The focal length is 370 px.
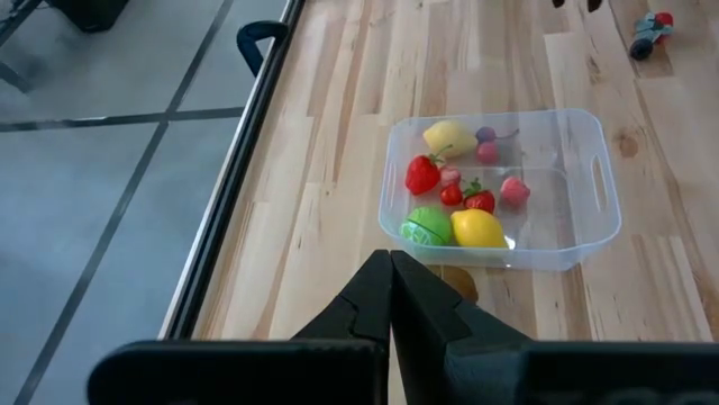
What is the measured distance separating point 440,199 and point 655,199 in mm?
210

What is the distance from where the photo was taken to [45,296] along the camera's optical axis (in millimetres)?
1559

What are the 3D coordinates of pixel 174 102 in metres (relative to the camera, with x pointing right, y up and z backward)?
(-1.060, 0.582, -2.039)

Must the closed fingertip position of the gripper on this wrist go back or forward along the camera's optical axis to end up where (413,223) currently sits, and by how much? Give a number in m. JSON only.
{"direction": "forward", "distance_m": 0.267}

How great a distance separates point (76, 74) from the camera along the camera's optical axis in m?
2.444

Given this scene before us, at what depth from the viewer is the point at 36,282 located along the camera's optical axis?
1607mm

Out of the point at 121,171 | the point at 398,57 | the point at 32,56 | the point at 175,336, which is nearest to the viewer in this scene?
the point at 175,336

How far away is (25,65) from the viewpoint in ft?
8.744

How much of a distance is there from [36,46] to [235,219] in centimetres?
352.2

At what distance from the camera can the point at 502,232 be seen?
0.369 meters

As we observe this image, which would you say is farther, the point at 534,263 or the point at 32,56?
the point at 32,56

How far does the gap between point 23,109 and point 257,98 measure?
2.800 metres

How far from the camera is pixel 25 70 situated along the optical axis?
262.7 cm

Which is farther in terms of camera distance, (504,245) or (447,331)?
(504,245)

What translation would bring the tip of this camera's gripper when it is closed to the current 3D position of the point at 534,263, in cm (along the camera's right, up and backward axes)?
(15.2, -3.5, -23.3)

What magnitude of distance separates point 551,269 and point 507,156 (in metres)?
0.138

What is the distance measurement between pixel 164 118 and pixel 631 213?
2.181 m

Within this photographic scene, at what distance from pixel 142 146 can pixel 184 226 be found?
65.8 cm

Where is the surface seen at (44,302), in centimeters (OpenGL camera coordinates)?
(-136.5, -41.1, -154.3)

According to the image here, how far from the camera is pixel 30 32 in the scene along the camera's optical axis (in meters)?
2.910

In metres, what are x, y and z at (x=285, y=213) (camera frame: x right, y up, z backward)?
(-0.096, -0.009, -0.455)

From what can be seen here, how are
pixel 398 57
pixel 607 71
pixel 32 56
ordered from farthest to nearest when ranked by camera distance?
1. pixel 32 56
2. pixel 398 57
3. pixel 607 71

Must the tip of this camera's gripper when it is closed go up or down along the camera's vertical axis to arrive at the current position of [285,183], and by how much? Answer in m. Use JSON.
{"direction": "up", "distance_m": 0.048}

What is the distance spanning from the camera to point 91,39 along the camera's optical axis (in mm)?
2642

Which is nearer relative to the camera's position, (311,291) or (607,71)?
(311,291)

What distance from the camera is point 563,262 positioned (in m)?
0.332

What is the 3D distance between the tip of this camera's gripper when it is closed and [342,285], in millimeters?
291
